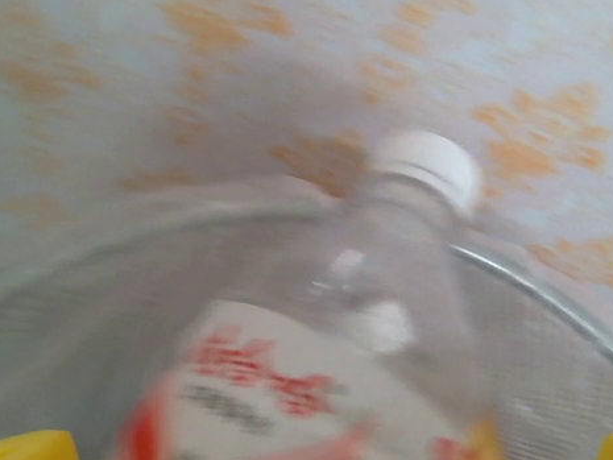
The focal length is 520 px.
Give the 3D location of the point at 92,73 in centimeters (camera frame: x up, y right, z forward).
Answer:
(6.8, -9.3, 23.4)

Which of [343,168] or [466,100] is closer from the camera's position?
[466,100]

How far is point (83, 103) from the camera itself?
24.8 centimetres

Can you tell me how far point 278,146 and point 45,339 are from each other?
5.57 inches

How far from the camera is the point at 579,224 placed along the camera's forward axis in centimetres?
24.8

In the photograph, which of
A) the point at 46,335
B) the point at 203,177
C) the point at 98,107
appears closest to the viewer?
the point at 46,335

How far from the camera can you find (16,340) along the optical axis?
129 millimetres

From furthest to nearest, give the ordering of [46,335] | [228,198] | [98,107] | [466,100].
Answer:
[98,107]
[466,100]
[228,198]
[46,335]

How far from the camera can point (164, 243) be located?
5.84 inches

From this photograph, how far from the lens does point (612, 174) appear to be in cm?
22.2

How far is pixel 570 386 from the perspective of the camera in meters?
0.172

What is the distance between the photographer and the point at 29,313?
12.9cm

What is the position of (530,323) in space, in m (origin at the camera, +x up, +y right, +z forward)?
(-0.032, 0.078, 0.174)

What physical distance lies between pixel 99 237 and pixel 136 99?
4.85 inches

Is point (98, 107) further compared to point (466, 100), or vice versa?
point (98, 107)

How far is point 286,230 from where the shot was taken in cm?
16.1

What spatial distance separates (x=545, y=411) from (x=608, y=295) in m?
0.139

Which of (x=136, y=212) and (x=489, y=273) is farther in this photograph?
(x=489, y=273)

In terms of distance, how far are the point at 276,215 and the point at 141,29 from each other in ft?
0.353

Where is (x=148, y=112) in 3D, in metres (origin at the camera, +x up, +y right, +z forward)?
(0.054, -0.073, 0.245)

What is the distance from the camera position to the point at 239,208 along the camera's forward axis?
158 millimetres

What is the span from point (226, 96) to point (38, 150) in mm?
116

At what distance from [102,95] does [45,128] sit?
1.73 inches
